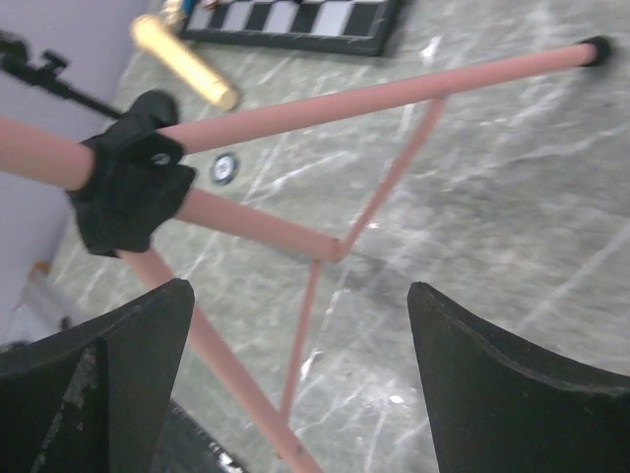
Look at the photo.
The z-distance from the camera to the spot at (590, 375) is 6.8 centimetres.
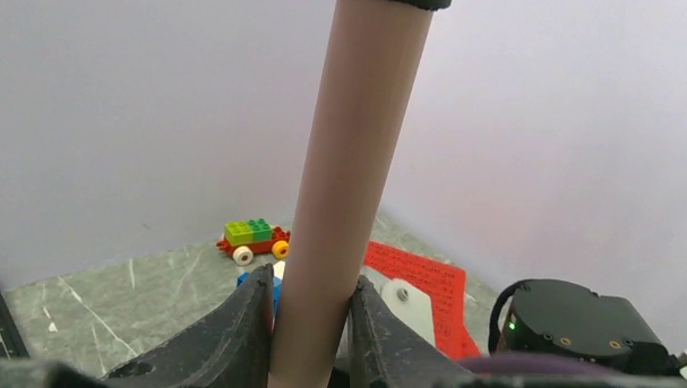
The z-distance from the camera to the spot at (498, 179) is 81.9 centimetres.
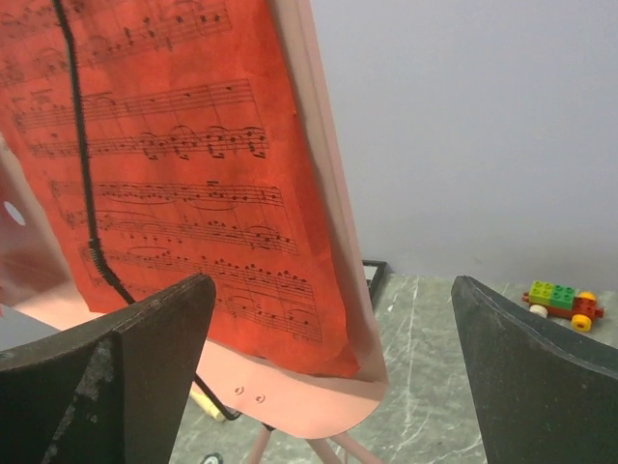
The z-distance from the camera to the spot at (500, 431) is 9.8 centimetres.
